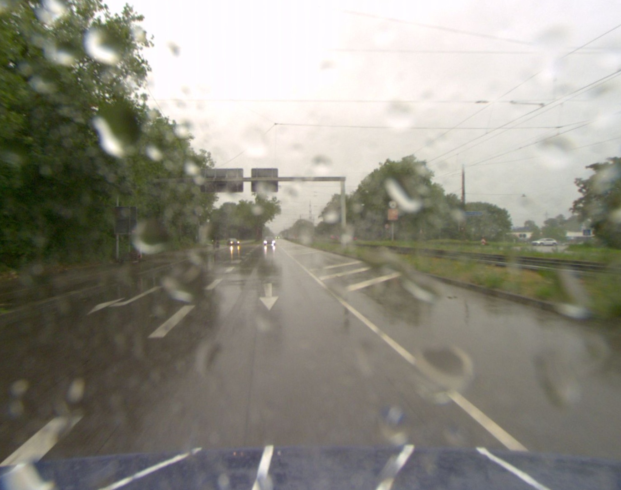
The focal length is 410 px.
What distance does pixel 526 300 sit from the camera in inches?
375

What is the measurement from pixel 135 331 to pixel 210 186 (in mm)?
28205

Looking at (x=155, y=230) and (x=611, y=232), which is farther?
(x=611, y=232)

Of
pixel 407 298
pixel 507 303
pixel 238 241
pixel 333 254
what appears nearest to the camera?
pixel 507 303

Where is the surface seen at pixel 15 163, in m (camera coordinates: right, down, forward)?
(-9.32, -2.56, 12.06)

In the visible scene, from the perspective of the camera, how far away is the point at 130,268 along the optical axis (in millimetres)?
19697

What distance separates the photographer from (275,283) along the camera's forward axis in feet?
47.6

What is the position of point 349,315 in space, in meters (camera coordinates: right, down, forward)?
(0.76, 1.48, 8.96)

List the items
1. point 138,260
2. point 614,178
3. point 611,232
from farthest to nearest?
point 614,178 → point 611,232 → point 138,260

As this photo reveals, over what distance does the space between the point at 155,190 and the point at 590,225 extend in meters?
56.4

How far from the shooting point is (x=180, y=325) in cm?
777

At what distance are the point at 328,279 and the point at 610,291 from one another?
32.1 feet

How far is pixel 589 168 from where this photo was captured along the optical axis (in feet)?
192

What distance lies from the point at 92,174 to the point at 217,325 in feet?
40.3

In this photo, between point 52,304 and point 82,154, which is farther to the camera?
point 82,154

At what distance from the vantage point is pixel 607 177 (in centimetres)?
5714

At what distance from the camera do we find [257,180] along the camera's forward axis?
110 feet

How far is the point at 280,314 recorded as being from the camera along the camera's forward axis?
8915 mm

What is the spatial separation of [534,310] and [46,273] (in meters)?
16.6

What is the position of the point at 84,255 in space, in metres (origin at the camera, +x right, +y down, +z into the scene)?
(-12.45, 0.54, 21.41)

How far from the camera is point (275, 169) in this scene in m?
34.6

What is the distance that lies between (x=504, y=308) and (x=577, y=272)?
29.5 feet

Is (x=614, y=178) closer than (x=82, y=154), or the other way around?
(x=82, y=154)
